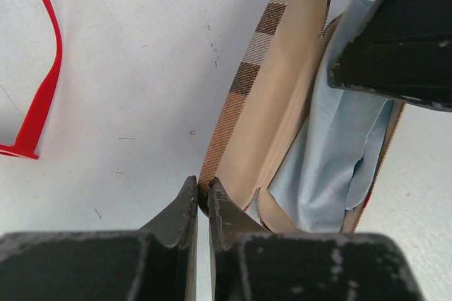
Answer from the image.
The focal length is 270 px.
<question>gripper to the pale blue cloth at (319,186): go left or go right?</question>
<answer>right</answer>
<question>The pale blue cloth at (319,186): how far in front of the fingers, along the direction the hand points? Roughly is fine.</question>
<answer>~1 cm</answer>
